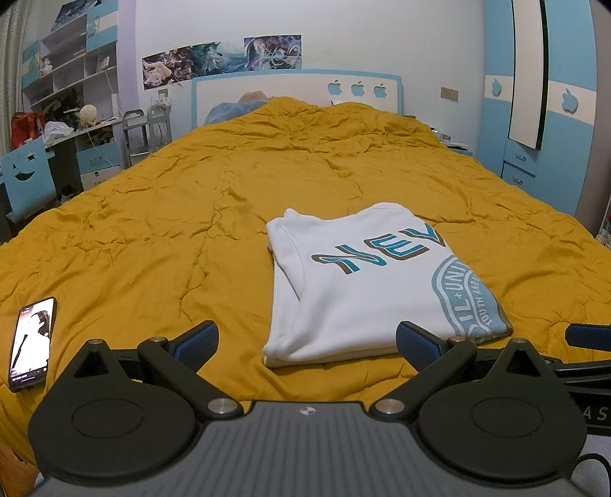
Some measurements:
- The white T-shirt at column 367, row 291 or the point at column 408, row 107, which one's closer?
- The white T-shirt at column 367, row 291
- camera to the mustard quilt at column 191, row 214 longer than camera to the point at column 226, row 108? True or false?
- False
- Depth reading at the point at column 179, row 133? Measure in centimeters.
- 197 cm
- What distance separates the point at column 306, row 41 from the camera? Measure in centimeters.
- 167 cm
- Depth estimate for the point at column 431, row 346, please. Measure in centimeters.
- 10 cm
